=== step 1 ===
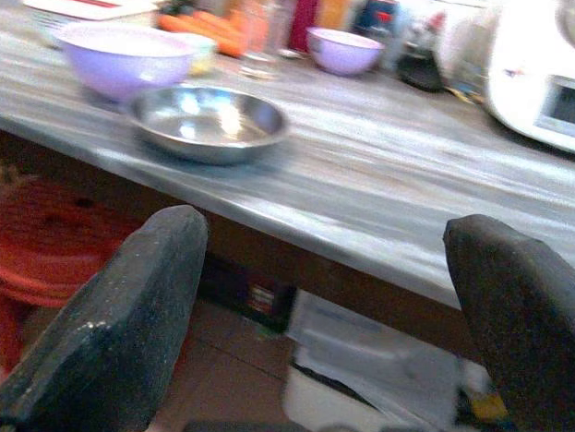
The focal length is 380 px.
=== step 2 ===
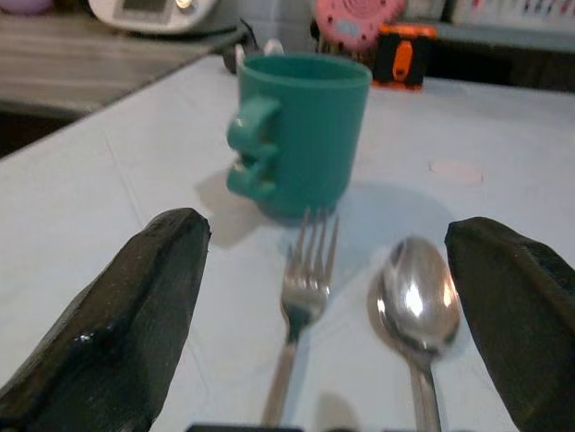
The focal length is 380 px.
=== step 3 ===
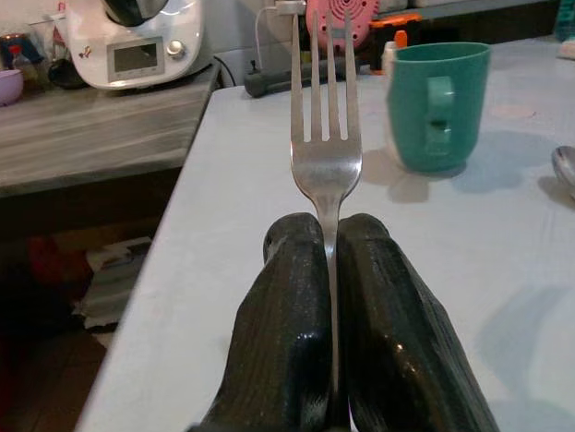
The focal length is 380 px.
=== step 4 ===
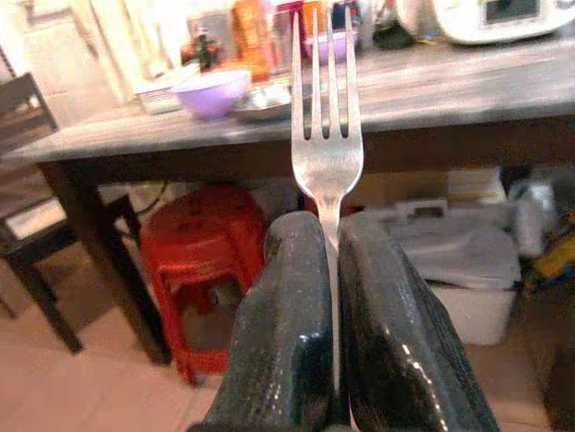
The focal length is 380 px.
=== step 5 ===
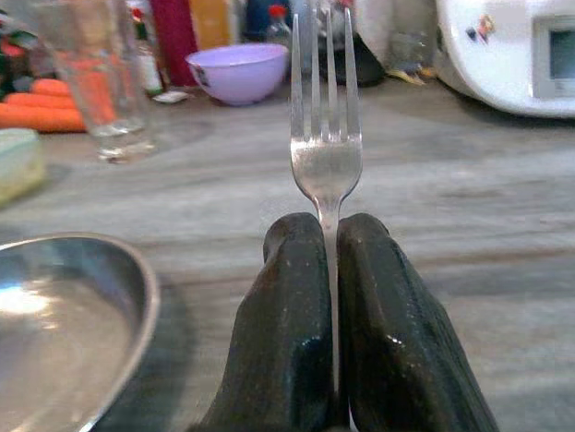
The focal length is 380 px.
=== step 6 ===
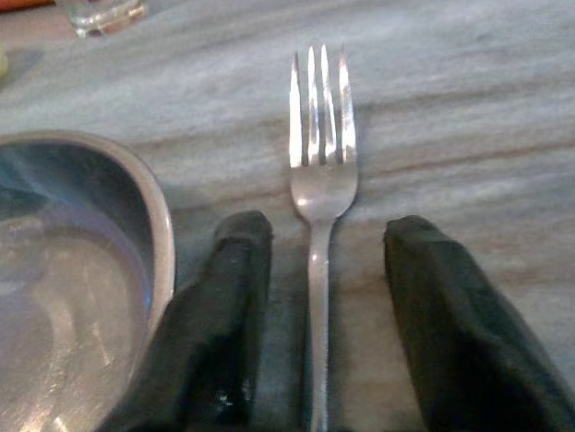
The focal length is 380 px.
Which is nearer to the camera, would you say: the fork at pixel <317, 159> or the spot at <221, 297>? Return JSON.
{"value": "spot at <221, 297>"}

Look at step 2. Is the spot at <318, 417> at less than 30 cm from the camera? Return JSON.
{"value": true}

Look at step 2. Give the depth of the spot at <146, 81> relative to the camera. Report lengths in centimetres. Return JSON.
{"value_cm": 48.2}

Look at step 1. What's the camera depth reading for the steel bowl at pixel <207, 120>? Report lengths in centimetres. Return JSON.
{"value_cm": 38.8}

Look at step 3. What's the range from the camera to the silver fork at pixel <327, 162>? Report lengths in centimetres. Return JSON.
{"value_cm": 11.4}

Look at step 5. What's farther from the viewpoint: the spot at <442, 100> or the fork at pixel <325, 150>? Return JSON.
{"value": "spot at <442, 100>"}

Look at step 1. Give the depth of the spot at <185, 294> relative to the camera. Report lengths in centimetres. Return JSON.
{"value_cm": 8.4}

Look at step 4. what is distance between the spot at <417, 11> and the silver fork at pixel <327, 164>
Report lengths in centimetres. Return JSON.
{"value_cm": 102.4}

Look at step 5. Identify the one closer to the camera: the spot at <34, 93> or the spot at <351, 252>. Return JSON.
{"value": "spot at <351, 252>"}

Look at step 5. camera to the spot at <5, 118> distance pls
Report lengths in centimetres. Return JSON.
{"value_cm": 46.4}

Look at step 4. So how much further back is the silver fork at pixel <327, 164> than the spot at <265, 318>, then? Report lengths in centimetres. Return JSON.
{"value_cm": 5.4}

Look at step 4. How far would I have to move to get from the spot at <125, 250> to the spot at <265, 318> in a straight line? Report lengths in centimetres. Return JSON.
{"value_cm": 96.7}

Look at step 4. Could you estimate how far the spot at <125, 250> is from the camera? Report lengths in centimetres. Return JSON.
{"value_cm": 93.9}

